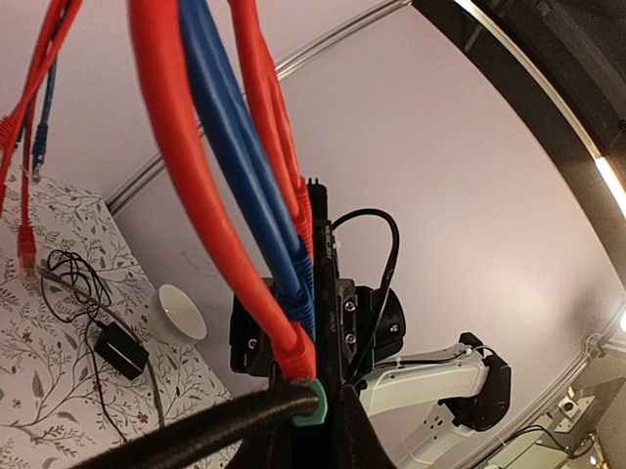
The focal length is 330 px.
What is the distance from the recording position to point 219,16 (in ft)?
1.53

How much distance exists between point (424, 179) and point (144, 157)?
63.4 cm

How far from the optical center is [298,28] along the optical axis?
63.9cm

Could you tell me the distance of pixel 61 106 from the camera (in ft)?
1.29

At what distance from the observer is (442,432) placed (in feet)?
1.27

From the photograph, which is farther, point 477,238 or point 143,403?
point 477,238

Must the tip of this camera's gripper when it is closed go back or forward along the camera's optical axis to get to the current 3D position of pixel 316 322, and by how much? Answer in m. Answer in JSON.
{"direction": "forward", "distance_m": 0.022}

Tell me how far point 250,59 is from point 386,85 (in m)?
0.75

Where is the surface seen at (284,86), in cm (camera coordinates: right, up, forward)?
(-6.1, 33.9, 73.9)

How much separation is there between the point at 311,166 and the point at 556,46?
88.00 inches

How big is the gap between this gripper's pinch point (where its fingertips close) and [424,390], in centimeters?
31.2

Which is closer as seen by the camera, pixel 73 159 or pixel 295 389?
pixel 295 389

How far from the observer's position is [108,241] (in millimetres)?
577

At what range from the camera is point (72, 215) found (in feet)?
1.66

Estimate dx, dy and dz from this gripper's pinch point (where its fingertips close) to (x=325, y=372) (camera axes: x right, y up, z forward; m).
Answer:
(0.005, 0.005, 0.008)

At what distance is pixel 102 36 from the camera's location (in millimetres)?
351

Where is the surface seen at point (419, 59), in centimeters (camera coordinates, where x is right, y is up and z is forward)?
(27.4, 42.9, 73.3)

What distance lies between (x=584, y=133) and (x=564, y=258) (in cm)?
143.4

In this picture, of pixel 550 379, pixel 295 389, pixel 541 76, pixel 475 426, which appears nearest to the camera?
pixel 295 389

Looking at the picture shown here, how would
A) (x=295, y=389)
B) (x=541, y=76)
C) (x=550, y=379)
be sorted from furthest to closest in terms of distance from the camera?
(x=541, y=76)
(x=550, y=379)
(x=295, y=389)

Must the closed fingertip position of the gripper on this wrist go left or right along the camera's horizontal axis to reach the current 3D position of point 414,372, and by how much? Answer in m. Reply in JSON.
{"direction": "right", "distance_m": 0.116}

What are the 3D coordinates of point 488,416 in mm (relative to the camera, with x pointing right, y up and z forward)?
(246, -258, 364)

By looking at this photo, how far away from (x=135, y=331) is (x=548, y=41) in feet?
8.92

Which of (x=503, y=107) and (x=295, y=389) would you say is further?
(x=503, y=107)

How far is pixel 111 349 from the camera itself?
0.36 metres

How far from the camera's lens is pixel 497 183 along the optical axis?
0.69m

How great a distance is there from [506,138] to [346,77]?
42.0 cm
